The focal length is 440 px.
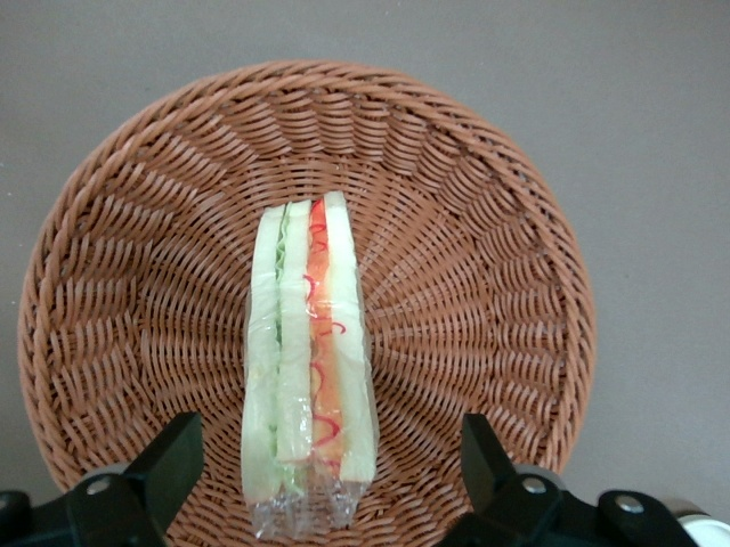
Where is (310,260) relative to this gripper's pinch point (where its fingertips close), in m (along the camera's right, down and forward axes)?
(-0.014, -0.061, 0.035)

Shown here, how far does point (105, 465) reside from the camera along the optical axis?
9.38 inches

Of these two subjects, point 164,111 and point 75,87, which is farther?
point 75,87

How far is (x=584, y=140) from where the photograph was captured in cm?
28.3

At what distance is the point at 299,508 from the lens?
162 millimetres

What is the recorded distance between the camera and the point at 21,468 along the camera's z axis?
278 mm

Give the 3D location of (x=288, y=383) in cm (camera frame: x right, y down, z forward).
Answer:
(-3.0, 3.9, 16.7)

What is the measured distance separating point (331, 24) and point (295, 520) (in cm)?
26.7

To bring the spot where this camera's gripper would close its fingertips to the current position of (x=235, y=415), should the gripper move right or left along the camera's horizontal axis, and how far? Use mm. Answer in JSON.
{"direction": "left", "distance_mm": 69}

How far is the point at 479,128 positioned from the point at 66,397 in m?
0.26

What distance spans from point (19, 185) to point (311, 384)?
232 millimetres

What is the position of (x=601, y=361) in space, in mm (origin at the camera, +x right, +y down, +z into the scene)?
(158, 56, 297)

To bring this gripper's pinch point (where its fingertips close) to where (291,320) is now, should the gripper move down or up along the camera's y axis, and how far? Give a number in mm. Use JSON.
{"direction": "up", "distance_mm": 36}

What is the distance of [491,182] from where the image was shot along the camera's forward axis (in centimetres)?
23.1

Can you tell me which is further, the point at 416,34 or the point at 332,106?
the point at 416,34

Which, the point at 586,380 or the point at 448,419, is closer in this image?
the point at 586,380

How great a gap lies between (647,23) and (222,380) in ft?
1.14

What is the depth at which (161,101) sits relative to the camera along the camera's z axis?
21.1cm

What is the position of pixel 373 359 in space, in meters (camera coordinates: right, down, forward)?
(0.003, 0.049, 0.270)

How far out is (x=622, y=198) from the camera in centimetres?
28.8

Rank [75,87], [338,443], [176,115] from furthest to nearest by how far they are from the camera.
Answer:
[75,87], [176,115], [338,443]

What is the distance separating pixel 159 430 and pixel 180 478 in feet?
0.51

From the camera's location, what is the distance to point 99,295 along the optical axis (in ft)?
0.79

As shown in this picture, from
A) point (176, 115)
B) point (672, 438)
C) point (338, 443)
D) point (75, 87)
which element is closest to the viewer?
point (338, 443)

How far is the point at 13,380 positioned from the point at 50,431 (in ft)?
0.26

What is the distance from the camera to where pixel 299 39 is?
267mm

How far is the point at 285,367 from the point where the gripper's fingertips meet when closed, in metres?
0.03
